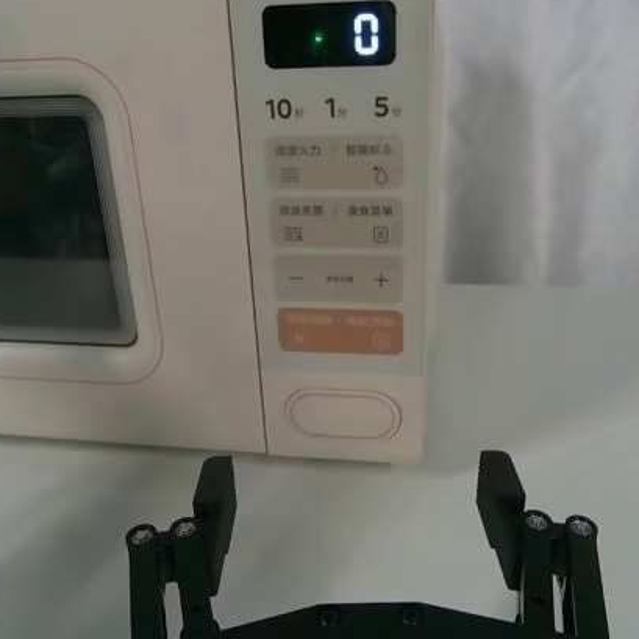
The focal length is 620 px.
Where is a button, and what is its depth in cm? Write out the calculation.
Pixel: (344, 410)
Endpoints: (286, 411), (400, 416)
Apparent size = sqrt((400 - 286)^2 + (416 - 411)^2) = 114 px
True size: about 5.7 cm
Distance = focal length * true size / apparent size = 620 * 5.7 / 114 = 31.0 cm
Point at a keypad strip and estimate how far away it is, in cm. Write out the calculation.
Pixel: (331, 202)
Endpoints: (272, 223), (402, 223)
Apparent size = 402 - 272 = 130 px
True size: about 5.7 cm
Distance = focal length * true size / apparent size = 620 * 5.7 / 130 = 27.2 cm
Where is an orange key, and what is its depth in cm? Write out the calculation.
Pixel: (341, 331)
Endpoints: (278, 331), (402, 331)
Apparent size = 402 - 278 = 124 px
True size: about 5.8 cm
Distance = focal length * true size / apparent size = 620 * 5.8 / 124 = 29.0 cm
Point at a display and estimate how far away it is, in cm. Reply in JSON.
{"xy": [328, 35], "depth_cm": 24.2}
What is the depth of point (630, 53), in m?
0.560
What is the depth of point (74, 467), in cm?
33.6
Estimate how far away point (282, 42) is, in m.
0.246
